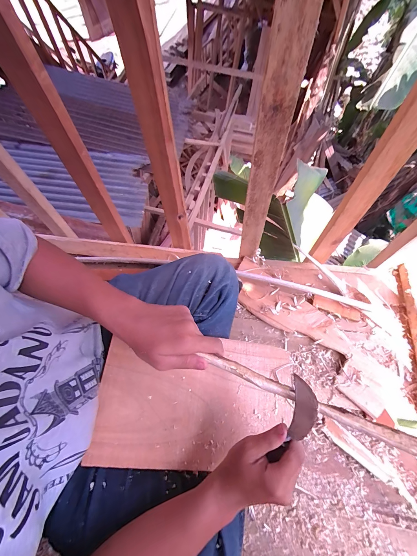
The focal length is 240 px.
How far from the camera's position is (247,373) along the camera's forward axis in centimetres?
27.3

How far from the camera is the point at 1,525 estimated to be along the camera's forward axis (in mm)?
202

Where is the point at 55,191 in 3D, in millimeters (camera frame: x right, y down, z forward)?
(-1275, -727, 1964)

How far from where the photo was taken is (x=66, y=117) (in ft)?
1.482

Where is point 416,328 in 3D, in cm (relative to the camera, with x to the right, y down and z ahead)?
(50.3, 12.2, 56.8)

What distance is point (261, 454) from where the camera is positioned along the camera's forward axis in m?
0.281

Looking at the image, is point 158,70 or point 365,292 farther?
point 365,292

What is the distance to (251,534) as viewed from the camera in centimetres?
44.7

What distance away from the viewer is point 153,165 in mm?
490

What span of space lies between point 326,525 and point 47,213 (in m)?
0.996

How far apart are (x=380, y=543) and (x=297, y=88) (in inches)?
30.86

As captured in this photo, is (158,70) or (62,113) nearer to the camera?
(158,70)

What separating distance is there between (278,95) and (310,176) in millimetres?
672

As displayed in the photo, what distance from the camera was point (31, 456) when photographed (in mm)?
248

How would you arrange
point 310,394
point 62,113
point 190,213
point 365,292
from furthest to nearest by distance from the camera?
point 190,213
point 365,292
point 62,113
point 310,394

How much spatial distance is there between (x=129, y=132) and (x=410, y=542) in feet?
10.117

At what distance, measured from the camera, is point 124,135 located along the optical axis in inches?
95.29

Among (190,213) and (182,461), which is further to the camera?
(190,213)

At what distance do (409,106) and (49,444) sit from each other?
24.77 inches

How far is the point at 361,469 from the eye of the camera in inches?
19.00

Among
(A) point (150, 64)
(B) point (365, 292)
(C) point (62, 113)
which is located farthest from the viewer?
(B) point (365, 292)

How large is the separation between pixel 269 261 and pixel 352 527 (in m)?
0.591

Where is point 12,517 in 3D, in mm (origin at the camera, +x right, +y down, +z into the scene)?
(-177, 216, 212)
